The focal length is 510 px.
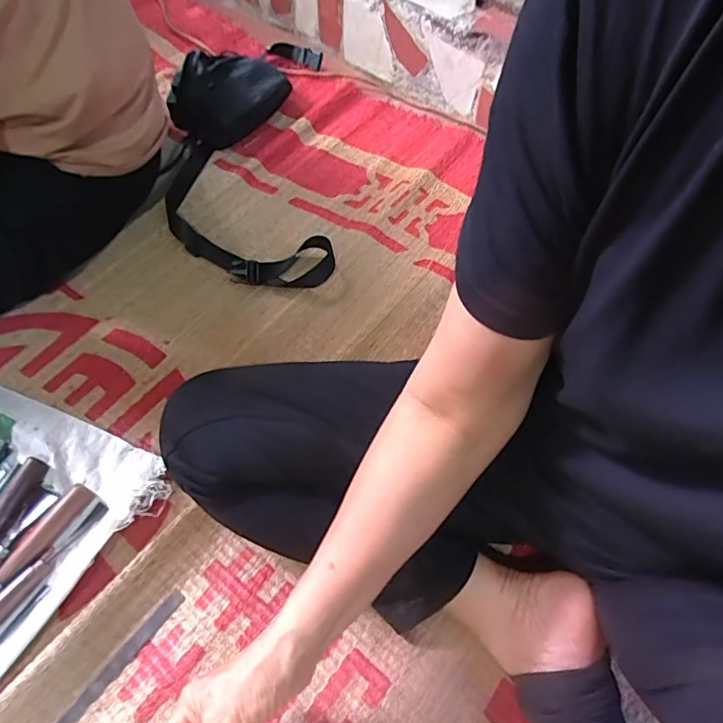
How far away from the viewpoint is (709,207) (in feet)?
0.604

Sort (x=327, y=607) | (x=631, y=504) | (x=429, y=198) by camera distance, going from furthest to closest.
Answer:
(x=429, y=198) → (x=327, y=607) → (x=631, y=504)

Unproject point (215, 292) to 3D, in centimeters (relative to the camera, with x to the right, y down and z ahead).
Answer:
(-18.9, -8.8, 65.8)

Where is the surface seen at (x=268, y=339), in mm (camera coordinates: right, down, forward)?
(-117, -27, 632)

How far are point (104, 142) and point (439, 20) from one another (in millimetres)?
516

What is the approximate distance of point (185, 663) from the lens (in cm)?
44.0

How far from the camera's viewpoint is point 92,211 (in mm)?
638

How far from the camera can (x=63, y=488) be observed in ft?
1.662

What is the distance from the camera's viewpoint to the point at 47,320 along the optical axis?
0.609 metres

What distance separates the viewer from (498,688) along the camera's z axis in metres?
0.447

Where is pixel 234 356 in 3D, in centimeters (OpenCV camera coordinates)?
(-15.2, -0.6, 60.5)

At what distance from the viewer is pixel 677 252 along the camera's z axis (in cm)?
19.7

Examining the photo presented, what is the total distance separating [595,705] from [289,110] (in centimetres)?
84.5

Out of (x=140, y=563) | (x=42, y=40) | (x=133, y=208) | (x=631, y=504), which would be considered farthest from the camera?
(x=133, y=208)

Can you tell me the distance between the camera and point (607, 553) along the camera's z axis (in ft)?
1.185

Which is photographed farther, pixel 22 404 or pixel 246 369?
pixel 22 404

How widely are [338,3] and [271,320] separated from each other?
587 mm

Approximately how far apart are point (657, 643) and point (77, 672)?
45.1 centimetres

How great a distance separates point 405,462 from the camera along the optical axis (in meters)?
0.358

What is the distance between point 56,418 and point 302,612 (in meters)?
0.372

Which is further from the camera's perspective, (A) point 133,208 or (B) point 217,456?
(A) point 133,208

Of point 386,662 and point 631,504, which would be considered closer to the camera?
point 631,504

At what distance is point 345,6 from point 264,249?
1.519 ft
